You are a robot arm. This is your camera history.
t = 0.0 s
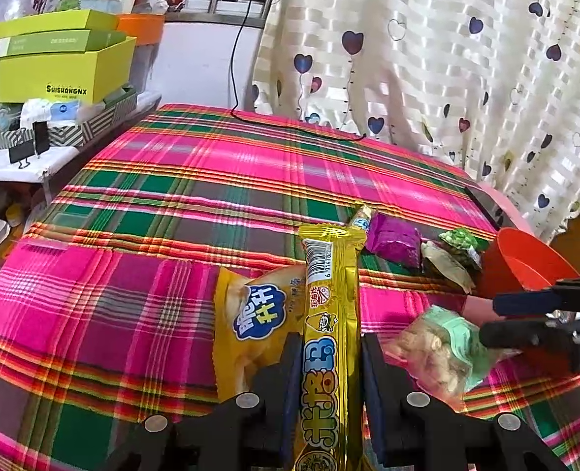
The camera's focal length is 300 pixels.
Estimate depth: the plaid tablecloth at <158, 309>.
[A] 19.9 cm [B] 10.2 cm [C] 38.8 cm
[A]
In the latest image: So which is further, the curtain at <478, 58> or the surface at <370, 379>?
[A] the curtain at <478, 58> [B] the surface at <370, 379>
[A]
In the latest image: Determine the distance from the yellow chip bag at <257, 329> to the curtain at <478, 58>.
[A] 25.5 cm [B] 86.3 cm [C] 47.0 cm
[B]
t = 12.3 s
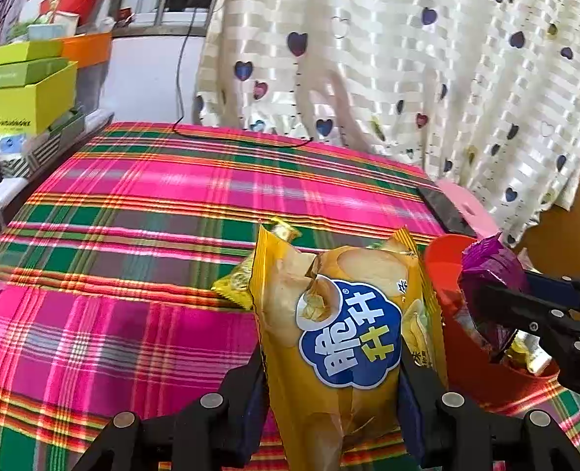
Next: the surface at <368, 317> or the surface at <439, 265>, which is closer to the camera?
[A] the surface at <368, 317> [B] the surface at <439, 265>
[A]
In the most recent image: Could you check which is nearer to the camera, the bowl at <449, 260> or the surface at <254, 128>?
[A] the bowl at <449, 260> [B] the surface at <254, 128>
[A]
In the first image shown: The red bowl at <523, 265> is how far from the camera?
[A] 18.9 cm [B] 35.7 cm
[B]
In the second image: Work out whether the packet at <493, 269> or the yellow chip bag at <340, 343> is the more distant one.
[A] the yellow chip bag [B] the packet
[B]
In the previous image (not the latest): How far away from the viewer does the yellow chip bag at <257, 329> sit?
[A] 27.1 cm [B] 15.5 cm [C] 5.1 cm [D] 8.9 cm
[B]
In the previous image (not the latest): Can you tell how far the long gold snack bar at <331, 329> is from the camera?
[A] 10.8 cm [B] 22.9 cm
[A]
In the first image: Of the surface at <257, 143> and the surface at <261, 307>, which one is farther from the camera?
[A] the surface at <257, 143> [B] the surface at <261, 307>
[A]
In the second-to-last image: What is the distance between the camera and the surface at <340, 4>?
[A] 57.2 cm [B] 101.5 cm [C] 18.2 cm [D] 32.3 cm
[A]
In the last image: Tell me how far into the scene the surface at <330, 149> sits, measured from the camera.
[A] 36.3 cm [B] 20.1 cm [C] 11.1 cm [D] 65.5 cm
[D]
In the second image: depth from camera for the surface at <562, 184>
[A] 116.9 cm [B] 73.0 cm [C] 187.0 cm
[B]
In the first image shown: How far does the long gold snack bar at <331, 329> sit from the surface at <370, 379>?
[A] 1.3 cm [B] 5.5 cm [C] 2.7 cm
[C]
